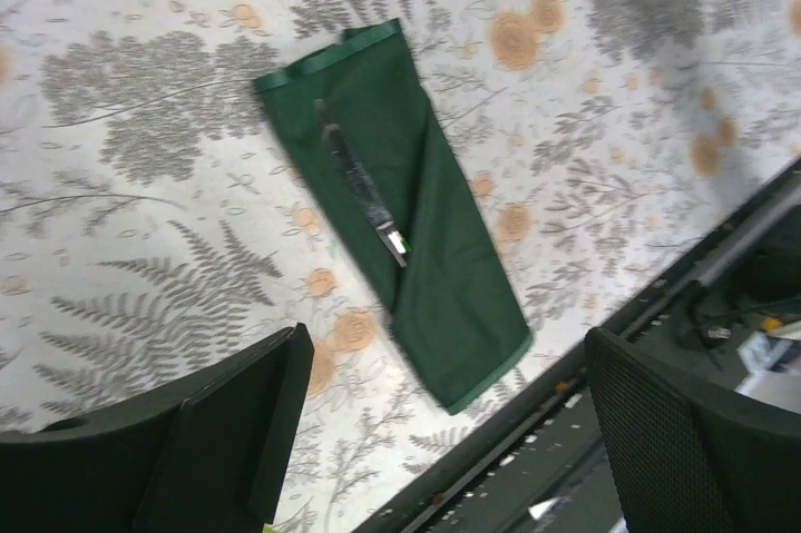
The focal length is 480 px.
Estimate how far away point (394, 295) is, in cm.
32.4
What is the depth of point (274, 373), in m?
0.120
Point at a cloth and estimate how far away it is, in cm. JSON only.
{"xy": [447, 295], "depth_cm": 32.9}
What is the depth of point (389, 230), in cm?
32.1
